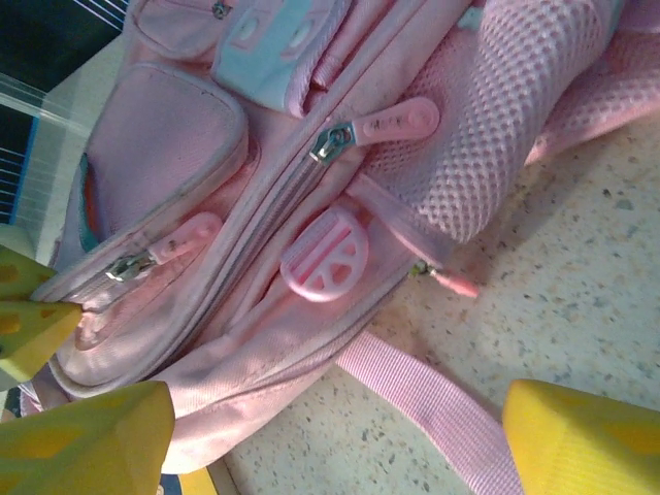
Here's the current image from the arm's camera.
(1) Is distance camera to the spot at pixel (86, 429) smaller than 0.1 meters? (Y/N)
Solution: Y.
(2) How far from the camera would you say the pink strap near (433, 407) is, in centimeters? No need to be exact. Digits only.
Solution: 17
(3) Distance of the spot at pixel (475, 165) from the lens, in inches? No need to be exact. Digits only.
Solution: 5
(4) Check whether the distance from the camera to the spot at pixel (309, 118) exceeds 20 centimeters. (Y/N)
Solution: N.
